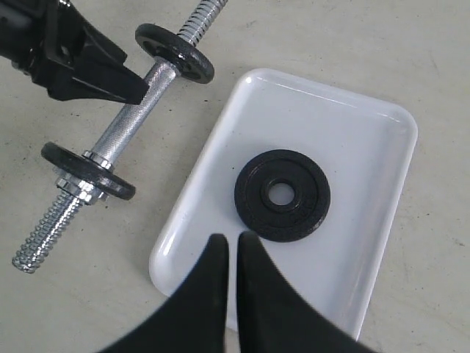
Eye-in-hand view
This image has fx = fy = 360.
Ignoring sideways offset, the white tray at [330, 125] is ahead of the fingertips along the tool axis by 0.28 metres.
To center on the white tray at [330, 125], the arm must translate right.
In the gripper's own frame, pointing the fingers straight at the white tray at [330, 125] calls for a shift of 0.11 metres right and 0.03 metres down.
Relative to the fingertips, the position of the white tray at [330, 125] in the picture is higher.
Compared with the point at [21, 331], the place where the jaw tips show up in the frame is higher.
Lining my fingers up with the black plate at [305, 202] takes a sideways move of 0.07 metres right.
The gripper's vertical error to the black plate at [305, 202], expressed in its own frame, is 0.09 metres down.
